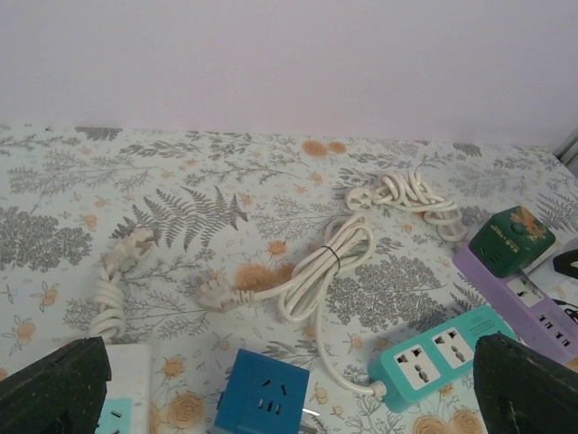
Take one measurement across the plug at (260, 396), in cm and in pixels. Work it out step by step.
Actual size ≈ 5.7 cm
Edge pixels: (225, 390), (302, 405)
Apparent size = sqrt((302 - 225)^2 + (405 - 390)^2) = 78 px
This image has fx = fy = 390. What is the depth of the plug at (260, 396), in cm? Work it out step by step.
Distance = focal length * actual size / apparent size = 390 * 5.7 / 78 = 28.5 cm
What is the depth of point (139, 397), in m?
0.29
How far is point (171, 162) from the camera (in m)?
0.52
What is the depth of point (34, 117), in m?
0.51
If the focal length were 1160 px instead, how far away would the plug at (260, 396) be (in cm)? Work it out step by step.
Distance = focal length * actual size / apparent size = 1160 * 5.7 / 78 = 84.8 cm
